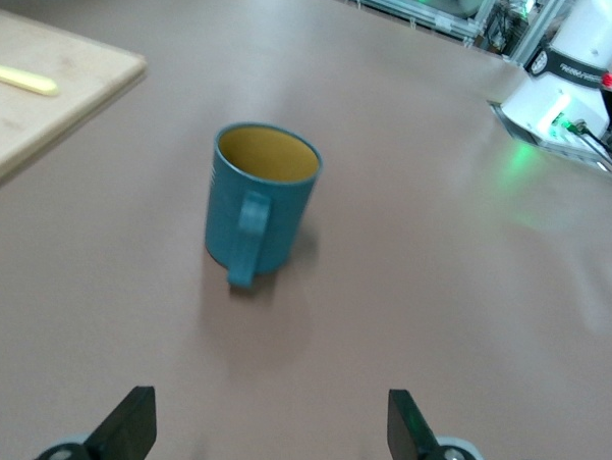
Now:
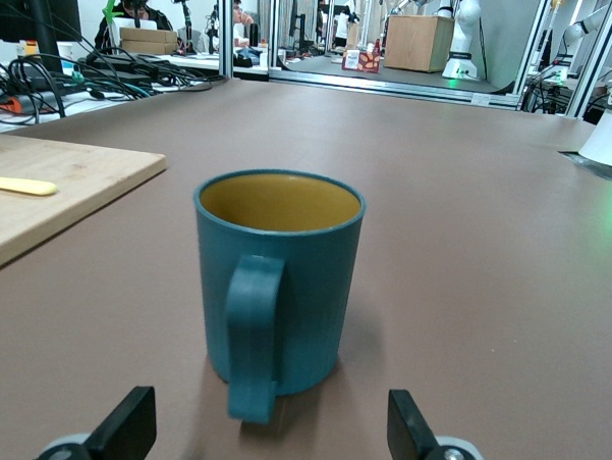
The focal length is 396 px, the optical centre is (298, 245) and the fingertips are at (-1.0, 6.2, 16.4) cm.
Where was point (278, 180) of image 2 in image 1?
[268, 133]
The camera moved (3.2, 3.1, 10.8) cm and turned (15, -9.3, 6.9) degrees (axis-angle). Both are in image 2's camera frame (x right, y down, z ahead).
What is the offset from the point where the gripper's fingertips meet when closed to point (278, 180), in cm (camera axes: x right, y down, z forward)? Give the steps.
Match in image 1: (268, 133)
Lens distortion: small
With the camera's turn undone = (268, 133) rotated by (-15, 9.3, -6.9) degrees = (326, 240)
Shift in y = 240 - 180 = 60 px
Pixels from centre = 240 - 245 = -5 px
Depth = (focal length × move down - pixels from centre × move ahead) / shift = (396 × 3.1 - (-5) × 10.8) / 60 = (1227.6 - (-54)) / 60 = 1281.6 / 60 = 21.4 cm
Right of the camera = (x - centre x) × depth / focal length = (278 - 298) × 21.4 / 396 = -1.1 cm
Down from the camera = (y - centre y) × depth / focal length = (180 - 245) × 21.4 / 396 = -3.5 cm
From the fingertips = (right, down, depth) - fingertips = (-1.1, -3.5, 21.4) - (-1.0, 6.2, 16.4) = (-0.1, -9.7, 5.0) cm
Between the fingers? no
